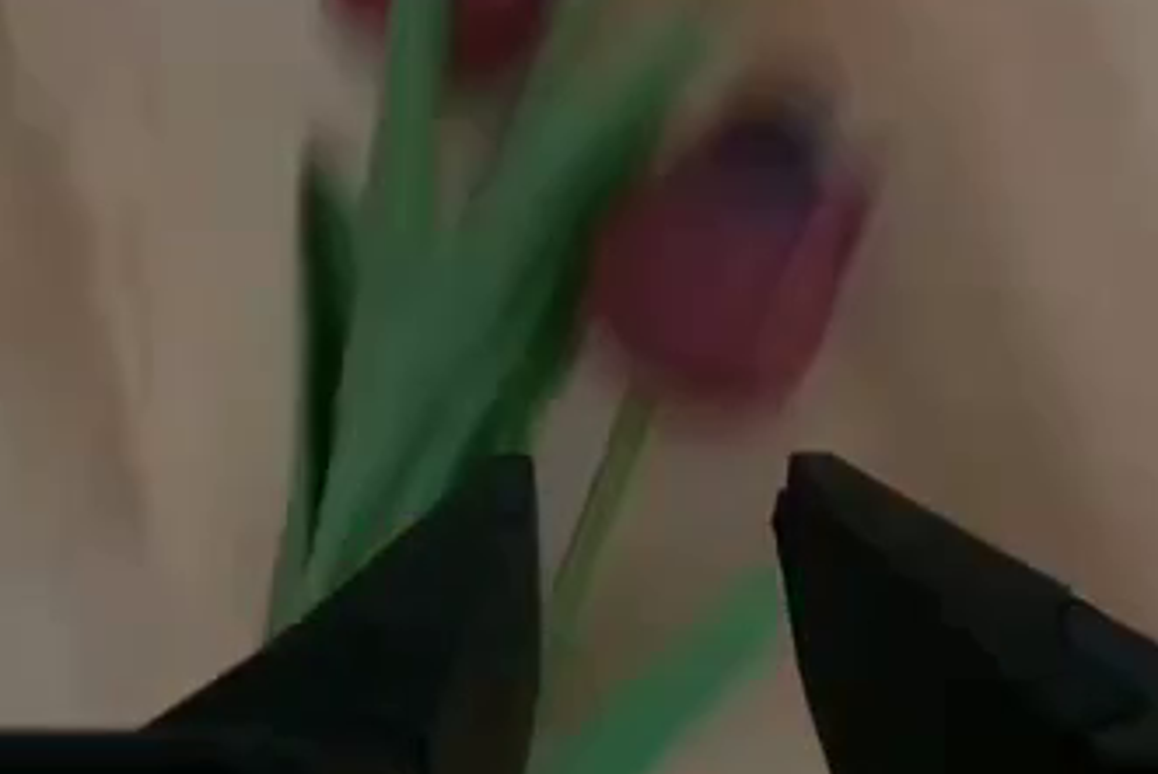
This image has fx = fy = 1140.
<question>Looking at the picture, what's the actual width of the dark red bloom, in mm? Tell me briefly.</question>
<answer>Probably around 39 millimeters.</answer>
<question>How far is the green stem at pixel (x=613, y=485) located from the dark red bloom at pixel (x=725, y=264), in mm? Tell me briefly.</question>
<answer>Close to 44 millimeters.</answer>
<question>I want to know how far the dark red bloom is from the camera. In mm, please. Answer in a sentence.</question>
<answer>It's about 147 millimeters away.</answer>
